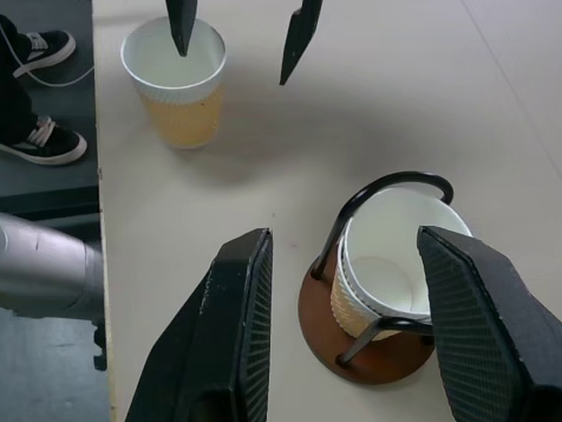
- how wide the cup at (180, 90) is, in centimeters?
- Around 6.5 cm
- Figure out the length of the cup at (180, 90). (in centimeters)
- Around 10.0 cm
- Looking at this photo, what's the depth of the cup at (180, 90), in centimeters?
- Around 31.5 cm
